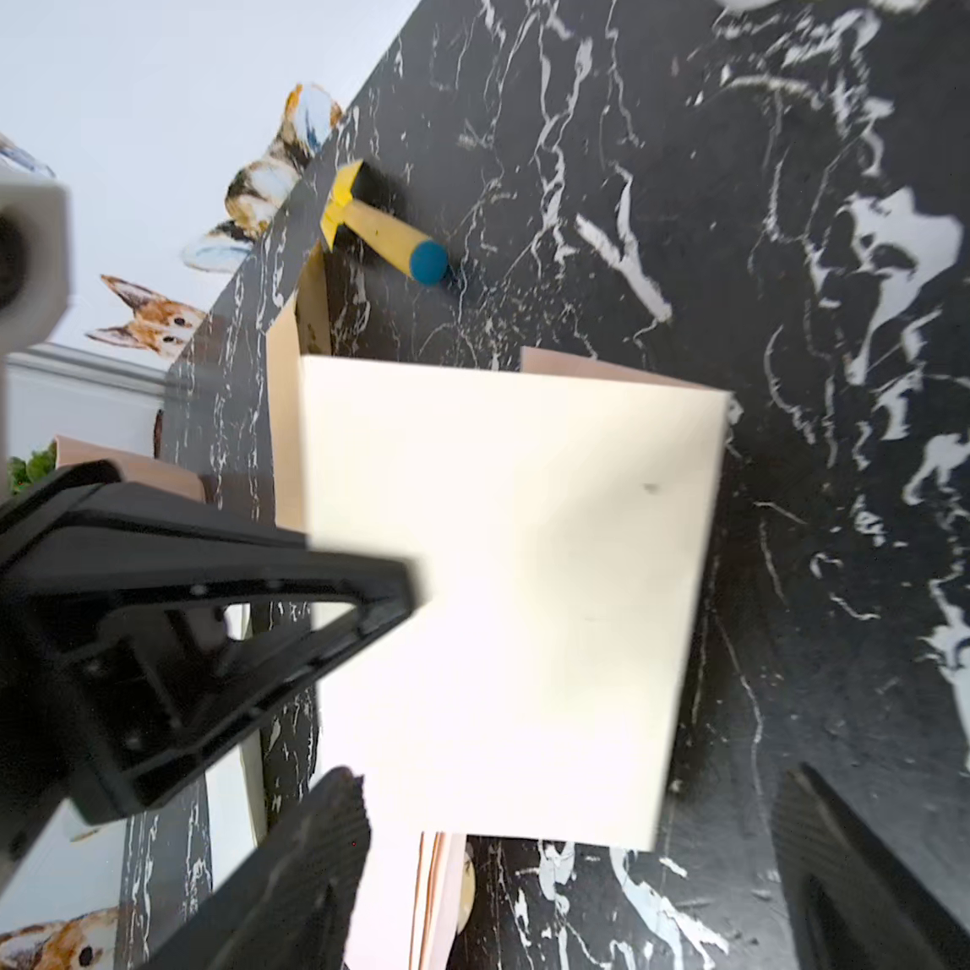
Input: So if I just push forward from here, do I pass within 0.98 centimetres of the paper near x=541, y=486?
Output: no
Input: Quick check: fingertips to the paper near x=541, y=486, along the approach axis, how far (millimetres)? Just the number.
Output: 66
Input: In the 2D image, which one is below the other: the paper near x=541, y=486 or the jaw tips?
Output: the jaw tips
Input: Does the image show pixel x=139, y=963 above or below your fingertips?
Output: below
